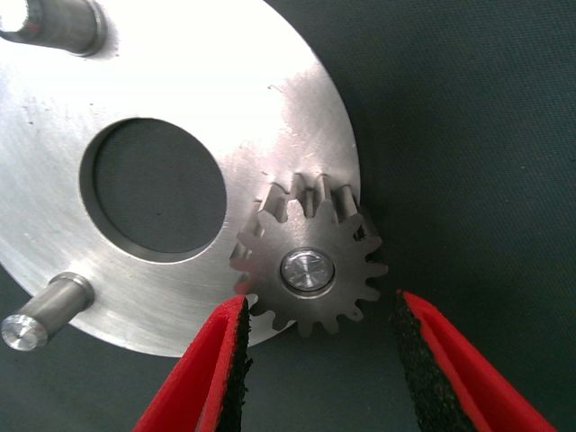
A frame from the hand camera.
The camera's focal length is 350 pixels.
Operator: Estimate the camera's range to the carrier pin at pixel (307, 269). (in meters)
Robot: 0.092m
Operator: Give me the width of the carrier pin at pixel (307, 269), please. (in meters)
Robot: 0.014m
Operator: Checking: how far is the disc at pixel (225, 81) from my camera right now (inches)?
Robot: 4.0in
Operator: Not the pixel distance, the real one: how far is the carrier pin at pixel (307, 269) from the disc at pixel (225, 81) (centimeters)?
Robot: 5.9cm
